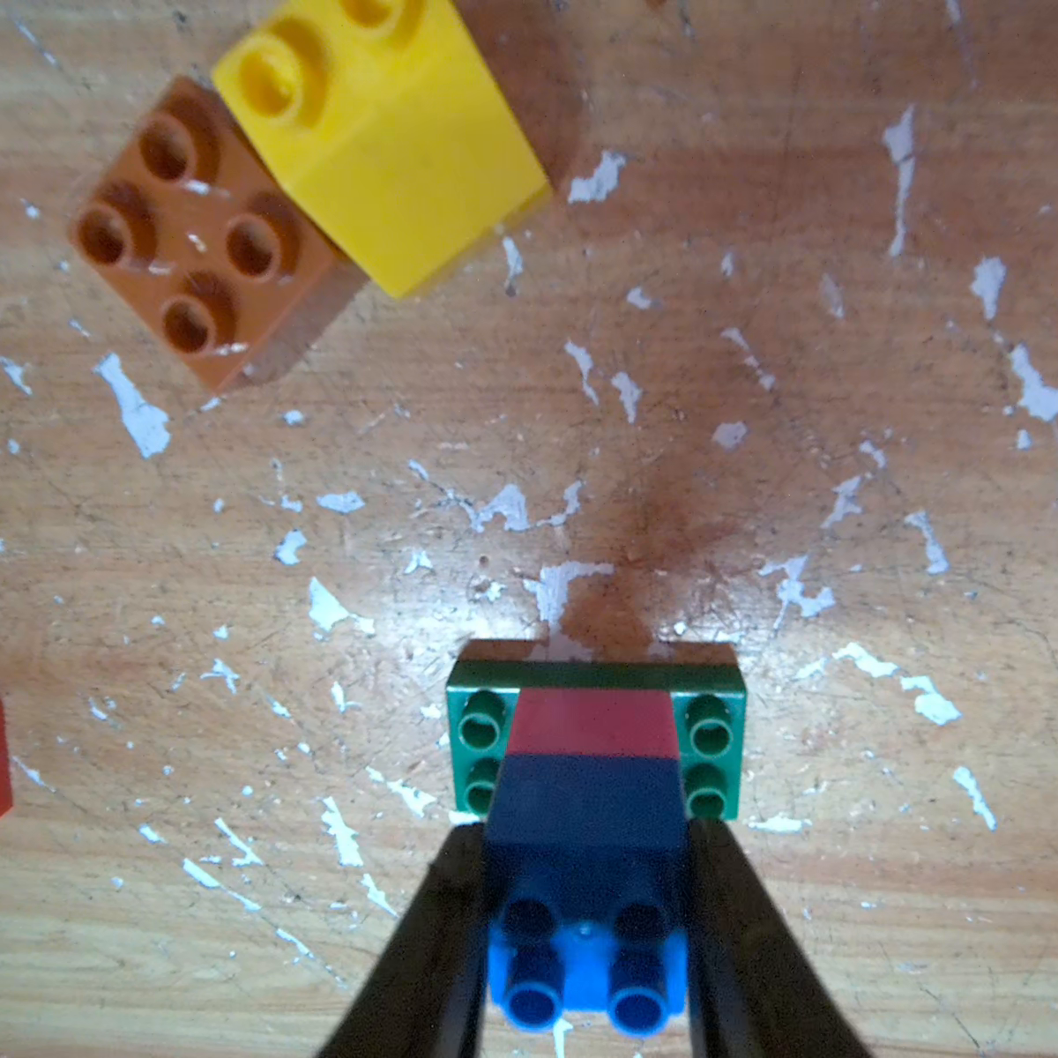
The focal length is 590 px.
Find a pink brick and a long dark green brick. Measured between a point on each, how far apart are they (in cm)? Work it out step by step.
Pink brick: at (592, 724), depth ≈ 11.0 cm
Long dark green brick: at (712, 731), depth ≈ 12.4 cm
Gap across the image ≈ 2.6 cm
Depth gap = 12.4 - 11.0 = 1.4 cm
Total distance = sqrt(gap across the image^2 + depth gap^2) = sqrt(2.6^2 + 1.4^2) = 3.0 cm
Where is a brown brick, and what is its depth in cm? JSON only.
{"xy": [190, 237], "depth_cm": 8.8}
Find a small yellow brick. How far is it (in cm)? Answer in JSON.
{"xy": [383, 137], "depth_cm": 7.9}
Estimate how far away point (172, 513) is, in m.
0.124
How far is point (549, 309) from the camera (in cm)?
10.8
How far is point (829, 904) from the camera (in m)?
0.148
